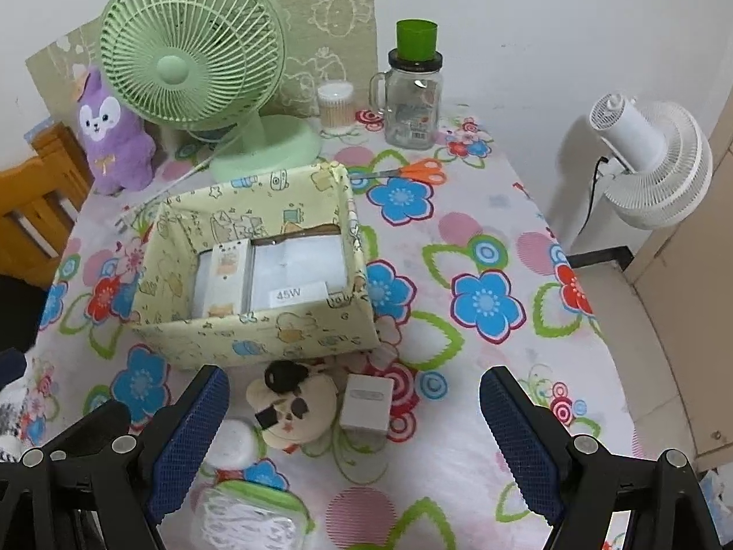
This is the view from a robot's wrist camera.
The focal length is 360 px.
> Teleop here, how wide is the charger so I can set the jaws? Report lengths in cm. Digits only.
3.9
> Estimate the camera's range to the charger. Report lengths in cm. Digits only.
27.7
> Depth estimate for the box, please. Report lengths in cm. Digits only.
26.6
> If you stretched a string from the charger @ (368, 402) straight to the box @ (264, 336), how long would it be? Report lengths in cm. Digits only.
9.9
